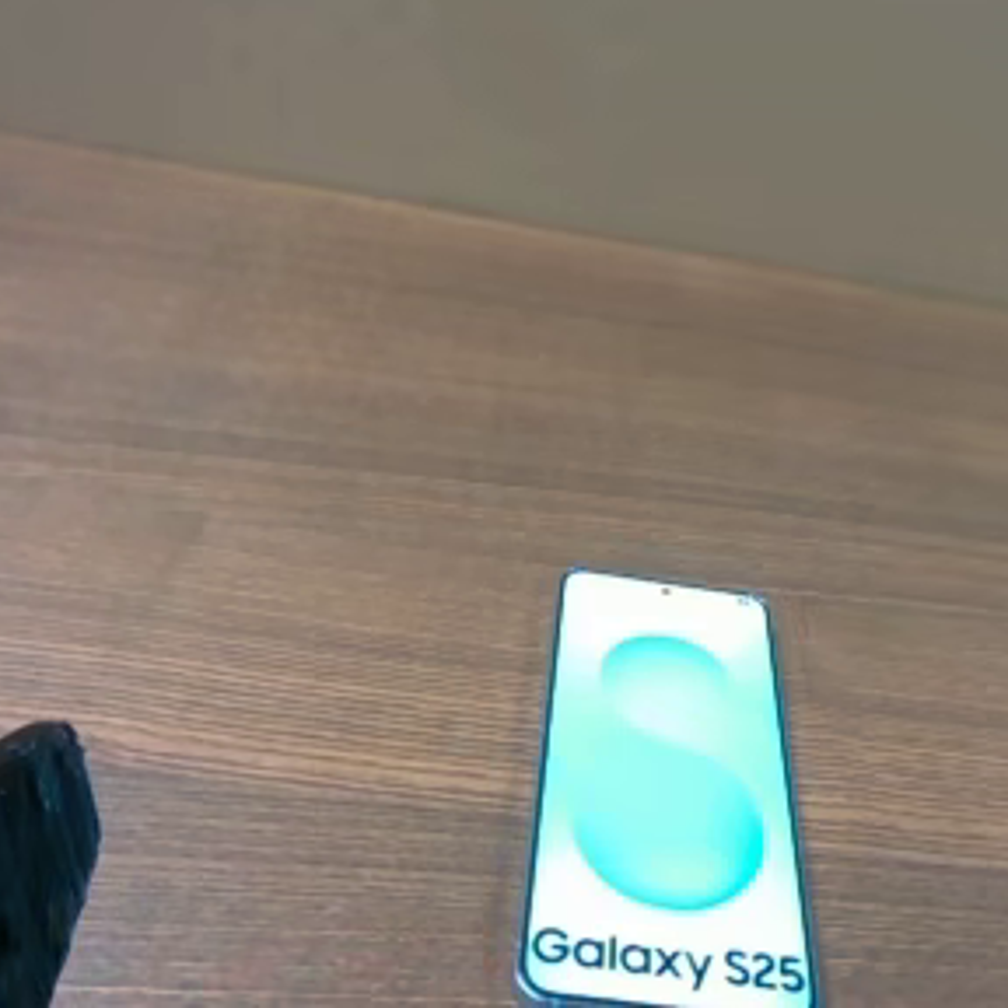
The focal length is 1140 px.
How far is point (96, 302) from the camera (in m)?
0.46
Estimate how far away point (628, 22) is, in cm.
57.1
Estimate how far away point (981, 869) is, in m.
0.31
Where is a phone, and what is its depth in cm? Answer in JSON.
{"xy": [670, 925], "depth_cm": 26.7}
